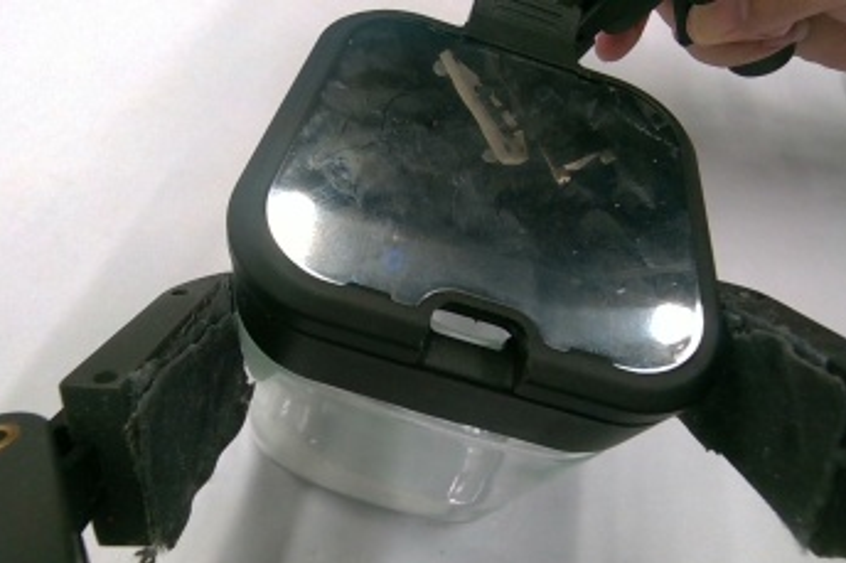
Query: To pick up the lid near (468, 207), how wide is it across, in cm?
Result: 7.2 centimetres
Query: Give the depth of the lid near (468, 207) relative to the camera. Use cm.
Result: About 8.1 centimetres.
